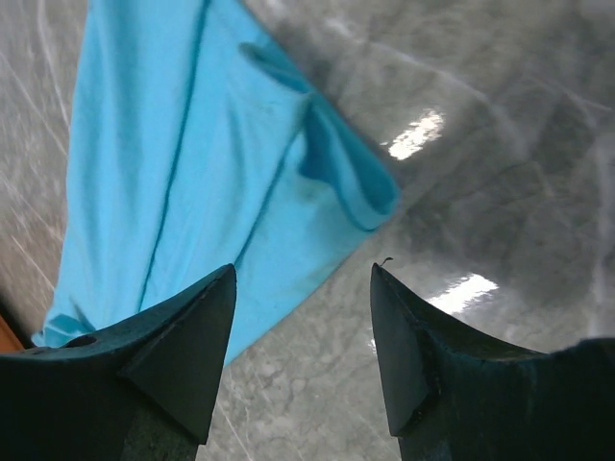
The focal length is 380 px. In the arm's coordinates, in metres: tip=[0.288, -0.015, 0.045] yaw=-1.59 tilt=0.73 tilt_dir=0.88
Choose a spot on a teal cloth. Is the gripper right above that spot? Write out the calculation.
Teal cloth: at (212, 160)
Spot straight below the gripper: (334, 251)
Offset right in the image ~ -0.067 m
Offset up in the image ~ 0.032 m
Image right, in the arm's axes = (cos(yaw), sin(yaw)) = (cos(-1.59), sin(-1.59)) = (-0.019, -1.000)
Image up, in the arm's axes = (-sin(yaw), cos(yaw)) = (1.000, -0.019)
Move = offset right * image right + offset up * image up = -0.067 * (-0.019, -1.000) + 0.032 * (1.000, -0.019) = (0.033, 0.066) m
Goal = tip + move = (0.288, -0.015) + (0.033, 0.066) = (0.321, 0.051) m
Length of the move = sqrt(0.033**2 + 0.066**2) = 0.074 m
Lined up (within 0.02 m)? 0.074 >= 0.02, so no
